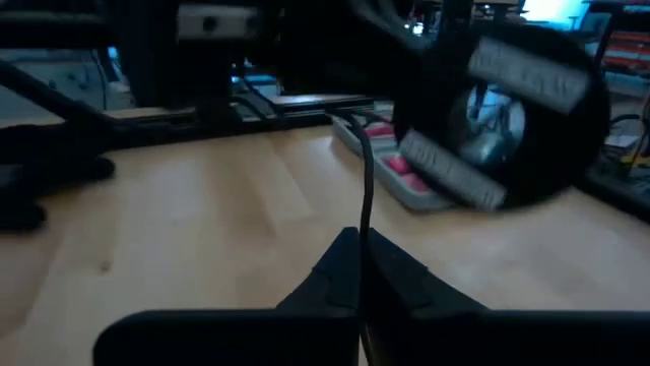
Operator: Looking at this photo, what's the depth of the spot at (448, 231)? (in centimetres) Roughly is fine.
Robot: 30 cm
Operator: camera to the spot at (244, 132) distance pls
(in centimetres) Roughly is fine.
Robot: 49 cm
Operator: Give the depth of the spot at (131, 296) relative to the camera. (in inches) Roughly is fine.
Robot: 9 in
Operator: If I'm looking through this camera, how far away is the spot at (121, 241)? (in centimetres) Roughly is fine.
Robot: 28 cm
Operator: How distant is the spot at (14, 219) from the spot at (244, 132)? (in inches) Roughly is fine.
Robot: 11 in
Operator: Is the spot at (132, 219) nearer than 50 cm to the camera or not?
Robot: Yes
